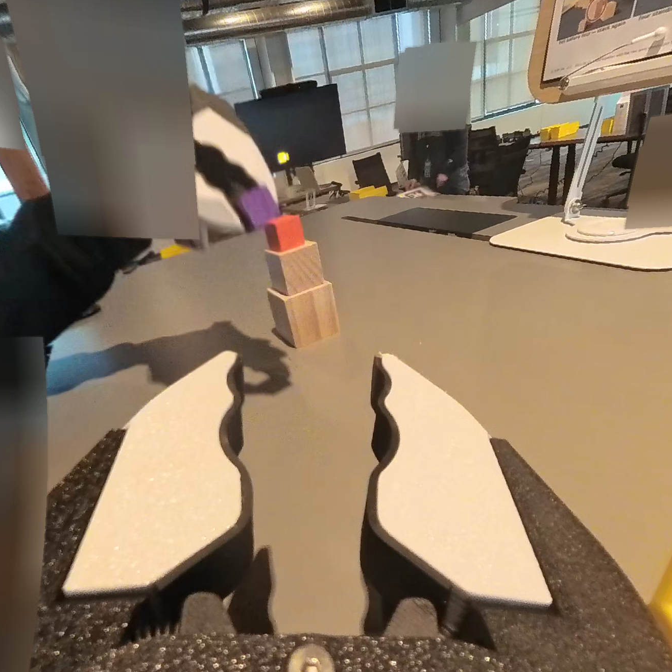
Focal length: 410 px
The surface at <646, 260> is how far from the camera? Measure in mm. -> 430
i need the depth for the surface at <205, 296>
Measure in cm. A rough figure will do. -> 62
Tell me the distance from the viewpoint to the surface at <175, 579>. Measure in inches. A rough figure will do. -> 2
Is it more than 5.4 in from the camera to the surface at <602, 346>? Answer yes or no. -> Yes
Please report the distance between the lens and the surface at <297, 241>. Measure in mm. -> 386
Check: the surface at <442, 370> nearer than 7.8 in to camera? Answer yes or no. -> No
